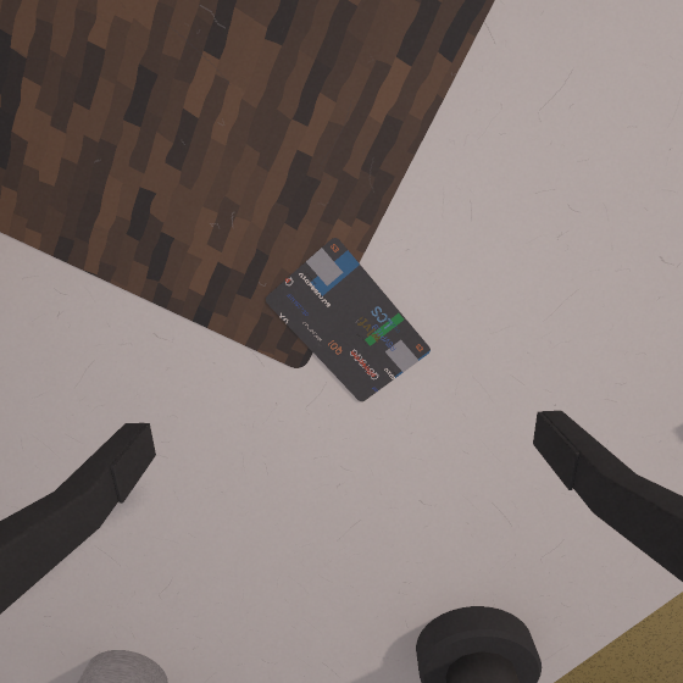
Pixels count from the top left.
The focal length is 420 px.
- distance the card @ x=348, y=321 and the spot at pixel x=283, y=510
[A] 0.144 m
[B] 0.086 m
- [A] 0.144 m
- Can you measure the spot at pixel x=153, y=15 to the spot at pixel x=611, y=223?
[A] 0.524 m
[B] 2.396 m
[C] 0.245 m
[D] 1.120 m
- [C] 0.245 m
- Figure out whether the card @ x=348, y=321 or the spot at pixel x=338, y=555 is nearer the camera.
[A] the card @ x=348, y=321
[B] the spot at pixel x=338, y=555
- [A] the card @ x=348, y=321
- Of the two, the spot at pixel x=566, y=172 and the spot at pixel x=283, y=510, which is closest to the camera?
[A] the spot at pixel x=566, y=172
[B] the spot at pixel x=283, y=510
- [A] the spot at pixel x=566, y=172
